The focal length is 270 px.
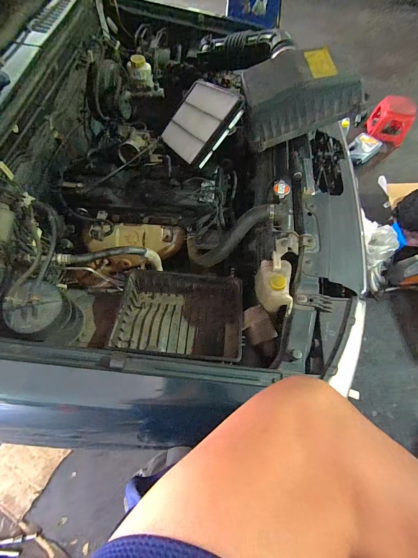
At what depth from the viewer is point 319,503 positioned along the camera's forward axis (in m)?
0.147

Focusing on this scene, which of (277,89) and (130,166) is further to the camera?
(130,166)

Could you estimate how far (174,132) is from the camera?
3.022 feet

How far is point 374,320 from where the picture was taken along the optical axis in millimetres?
1618

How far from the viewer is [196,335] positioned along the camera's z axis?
30.59 inches

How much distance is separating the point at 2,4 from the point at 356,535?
3.161 feet

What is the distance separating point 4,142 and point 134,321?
54.8 cm

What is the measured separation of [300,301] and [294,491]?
50.9cm

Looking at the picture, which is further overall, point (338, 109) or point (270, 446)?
point (338, 109)

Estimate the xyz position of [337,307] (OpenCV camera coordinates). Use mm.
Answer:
(303, 68, 631)

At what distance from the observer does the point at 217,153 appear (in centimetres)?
95.6

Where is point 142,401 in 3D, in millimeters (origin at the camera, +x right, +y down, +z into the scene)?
(-178, 328, 713)

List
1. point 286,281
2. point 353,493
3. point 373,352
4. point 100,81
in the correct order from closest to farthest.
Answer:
point 353,493 < point 286,281 < point 100,81 < point 373,352

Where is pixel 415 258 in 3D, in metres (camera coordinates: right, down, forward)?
(1.281, -0.129, 1.648)

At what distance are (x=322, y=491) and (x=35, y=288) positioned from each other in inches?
24.41

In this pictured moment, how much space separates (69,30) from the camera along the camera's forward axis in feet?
2.983

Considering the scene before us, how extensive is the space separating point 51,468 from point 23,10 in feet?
5.697

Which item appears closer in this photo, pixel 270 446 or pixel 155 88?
pixel 270 446

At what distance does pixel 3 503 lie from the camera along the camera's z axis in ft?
4.052

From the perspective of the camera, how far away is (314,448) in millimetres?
167

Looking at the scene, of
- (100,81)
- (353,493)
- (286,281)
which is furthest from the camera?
(100,81)

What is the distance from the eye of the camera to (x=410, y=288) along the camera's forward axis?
1722 millimetres

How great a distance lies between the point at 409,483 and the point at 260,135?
831 mm
